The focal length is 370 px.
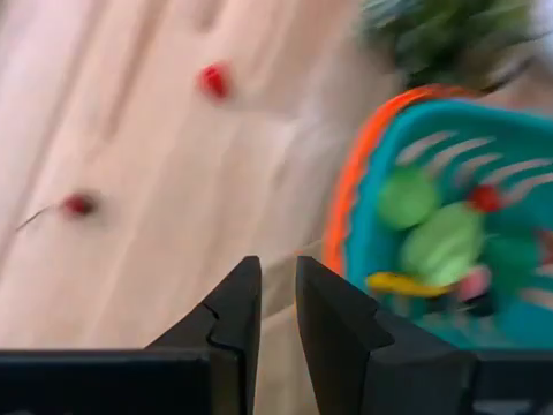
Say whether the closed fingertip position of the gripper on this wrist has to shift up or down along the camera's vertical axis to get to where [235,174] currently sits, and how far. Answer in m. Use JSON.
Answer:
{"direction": "up", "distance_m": 0.047}

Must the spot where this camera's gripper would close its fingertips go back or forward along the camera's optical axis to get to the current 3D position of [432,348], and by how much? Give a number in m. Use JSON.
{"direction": "back", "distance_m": 0.049}

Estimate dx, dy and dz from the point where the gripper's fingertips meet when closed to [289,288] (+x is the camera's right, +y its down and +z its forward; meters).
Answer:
(0.008, 0.048, 0.202)

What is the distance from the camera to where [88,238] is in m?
0.292

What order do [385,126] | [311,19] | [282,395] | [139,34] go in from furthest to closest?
[311,19], [139,34], [282,395], [385,126]

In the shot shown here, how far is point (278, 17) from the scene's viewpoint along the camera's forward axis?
0.318 meters

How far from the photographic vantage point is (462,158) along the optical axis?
0.318 meters

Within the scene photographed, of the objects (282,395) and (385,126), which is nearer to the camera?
(385,126)

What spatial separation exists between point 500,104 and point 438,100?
0.153 meters

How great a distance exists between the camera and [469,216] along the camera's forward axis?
30.6 centimetres

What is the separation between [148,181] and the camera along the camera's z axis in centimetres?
30.0

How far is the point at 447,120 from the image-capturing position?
0.247m

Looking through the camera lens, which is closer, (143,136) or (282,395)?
(282,395)

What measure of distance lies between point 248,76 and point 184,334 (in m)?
0.285

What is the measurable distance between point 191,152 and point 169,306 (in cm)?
12.8

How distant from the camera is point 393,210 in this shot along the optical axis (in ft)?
0.973

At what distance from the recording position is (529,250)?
0.995 ft

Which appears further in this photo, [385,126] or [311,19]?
[311,19]

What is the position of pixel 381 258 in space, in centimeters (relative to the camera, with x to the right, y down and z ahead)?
(8.8, 4.3, 32.0)

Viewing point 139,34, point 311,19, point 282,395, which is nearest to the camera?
point 282,395

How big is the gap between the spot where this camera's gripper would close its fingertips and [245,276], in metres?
0.022

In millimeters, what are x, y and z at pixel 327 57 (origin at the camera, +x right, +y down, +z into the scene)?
(43, -129, 325)

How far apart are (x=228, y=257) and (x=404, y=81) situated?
217mm

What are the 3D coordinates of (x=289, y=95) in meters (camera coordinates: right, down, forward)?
(0.011, -0.095, 0.320)

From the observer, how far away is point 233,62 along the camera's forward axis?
31.2cm

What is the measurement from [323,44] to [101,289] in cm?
27.8

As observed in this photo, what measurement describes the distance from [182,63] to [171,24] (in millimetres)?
34
